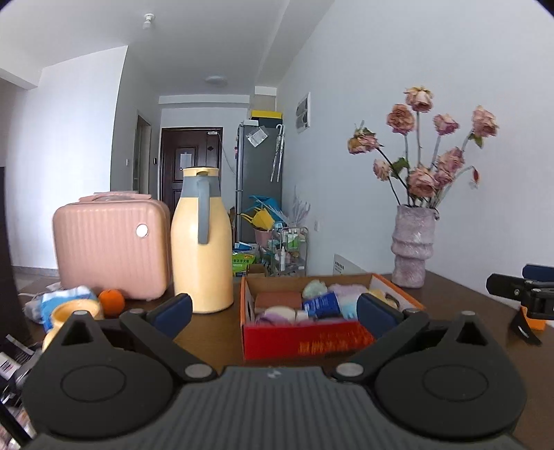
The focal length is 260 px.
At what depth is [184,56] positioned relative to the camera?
8.501 feet

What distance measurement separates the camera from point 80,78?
1967mm

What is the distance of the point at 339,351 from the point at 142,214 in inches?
18.84

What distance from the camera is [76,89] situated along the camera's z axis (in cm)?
198.0

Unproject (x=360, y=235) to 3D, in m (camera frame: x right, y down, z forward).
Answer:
(0.484, 0.023, 1.417)

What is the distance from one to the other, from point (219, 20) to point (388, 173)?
7.868 feet

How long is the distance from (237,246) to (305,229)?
3.745ft

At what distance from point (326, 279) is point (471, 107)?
733 mm

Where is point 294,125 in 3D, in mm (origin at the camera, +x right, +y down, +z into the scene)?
(208, -1141, 2635)

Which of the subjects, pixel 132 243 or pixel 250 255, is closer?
pixel 132 243

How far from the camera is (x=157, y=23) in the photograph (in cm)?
174.8

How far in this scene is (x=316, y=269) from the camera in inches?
81.24

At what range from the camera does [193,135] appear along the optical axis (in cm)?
449.8

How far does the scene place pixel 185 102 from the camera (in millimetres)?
4061

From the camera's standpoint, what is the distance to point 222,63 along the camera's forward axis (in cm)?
288.4

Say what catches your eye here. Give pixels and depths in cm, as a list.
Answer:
- tall yellow flask (202, 242): 49.7 cm

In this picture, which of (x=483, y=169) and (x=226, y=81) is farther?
(x=226, y=81)

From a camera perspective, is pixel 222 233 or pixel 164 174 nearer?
pixel 222 233
